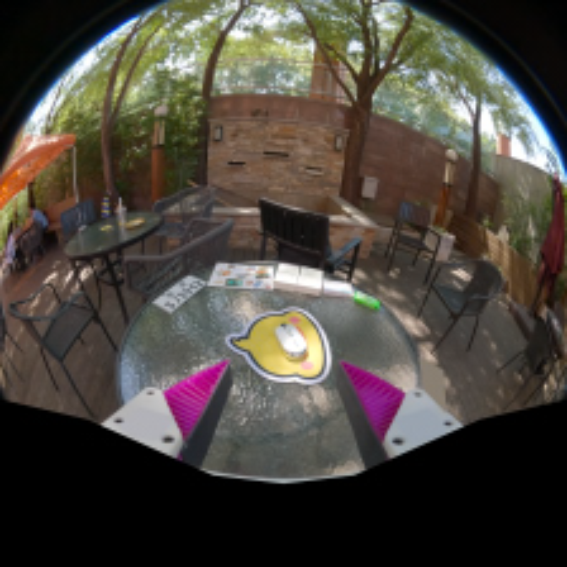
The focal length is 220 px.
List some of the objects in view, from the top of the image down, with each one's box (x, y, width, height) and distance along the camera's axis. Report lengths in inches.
- black metal chair: [152, 187, 63, 66]; 91.6 in
- black metal chair: [258, 197, 104, 84]; 48.2 in
- black metal chair: [385, 202, 55, 82]; 94.9 in
- black metal chair: [124, 218, 109, 83]; 46.1 in
- open book: [273, 263, 51, 33]; 28.5 in
- colorful printed paper: [208, 263, 65, 28]; 29.1 in
- white sign with letters: [152, 276, 53, 38]; 25.8 in
- round glass table: [116, 286, 304, 195]; 12.9 in
- green object: [354, 291, 26, 18]; 26.3 in
- yellow mouse pad: [225, 306, 107, 79]; 20.0 in
- white computer mouse: [276, 324, 30, 38]; 19.6 in

